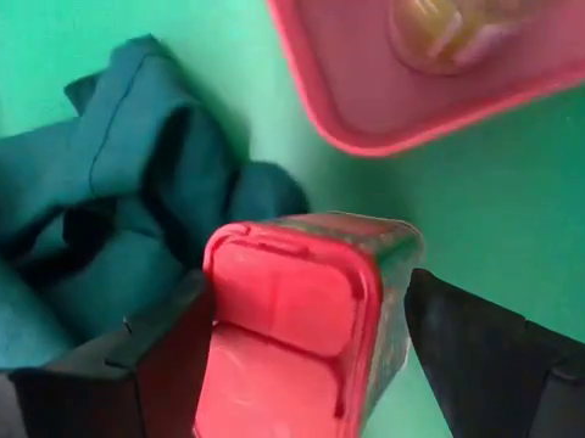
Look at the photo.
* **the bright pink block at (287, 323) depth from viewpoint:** 91 millimetres.
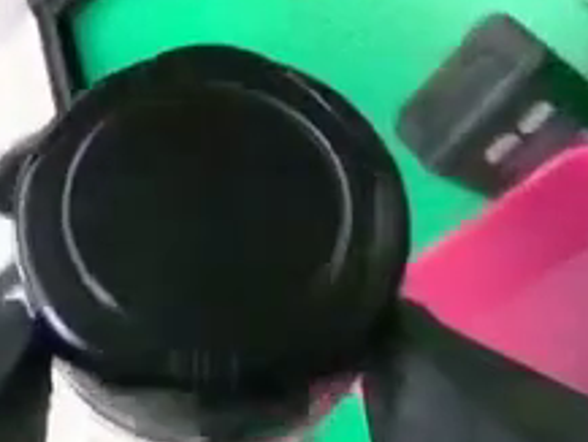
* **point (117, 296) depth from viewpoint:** 88 millimetres.
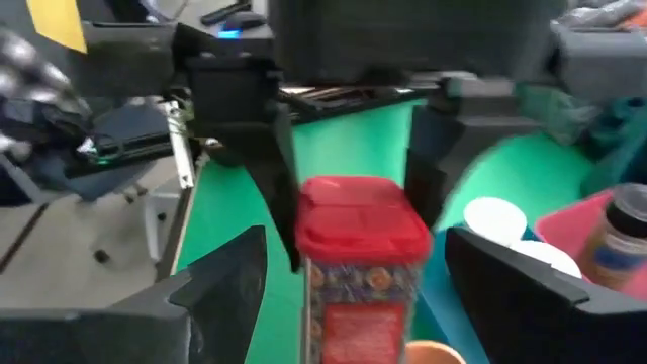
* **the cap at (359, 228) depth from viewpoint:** 116 millimetres.
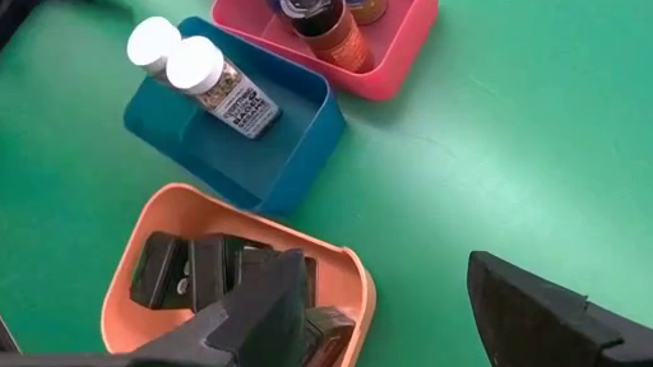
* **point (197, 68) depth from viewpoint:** 329 millimetres.
